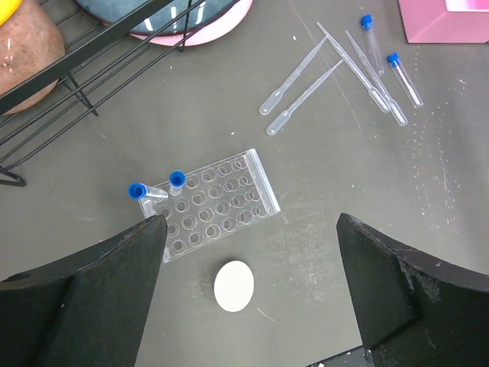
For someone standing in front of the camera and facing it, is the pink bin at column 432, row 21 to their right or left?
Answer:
left
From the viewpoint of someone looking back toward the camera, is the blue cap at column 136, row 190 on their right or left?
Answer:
right
